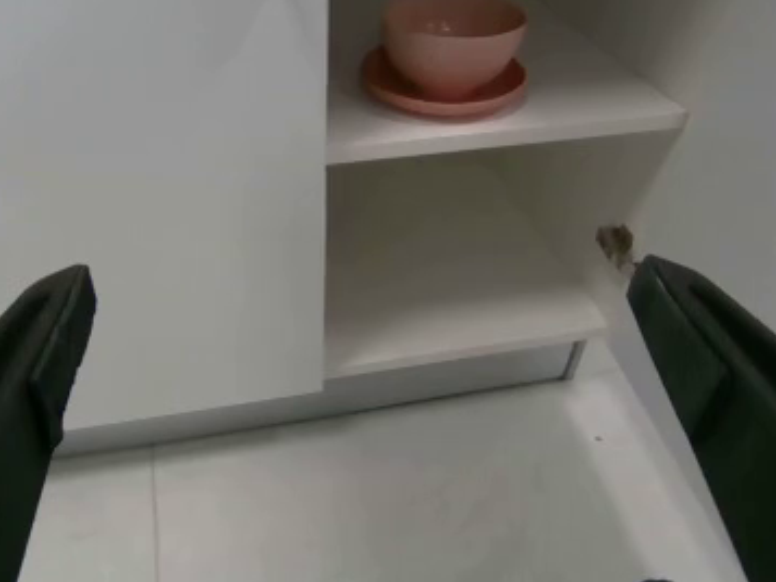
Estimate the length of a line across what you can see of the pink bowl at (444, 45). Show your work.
Actual size ≈ 12.3 cm
Opposite edges: (385, 45), (518, 45)
Size in the image = 518 - 385 = 133 px
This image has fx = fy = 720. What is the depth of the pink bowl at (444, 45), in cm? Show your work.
Distance = focal length * actual size / size in the image = 720 * 12.3 / 133 = 66.6 cm
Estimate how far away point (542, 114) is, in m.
0.694
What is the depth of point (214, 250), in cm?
65.6
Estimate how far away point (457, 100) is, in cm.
68.2
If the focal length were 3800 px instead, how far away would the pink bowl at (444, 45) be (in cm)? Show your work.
Distance = focal length * actual size / size in the image = 3800 * 12.3 / 133 = 351.4 cm
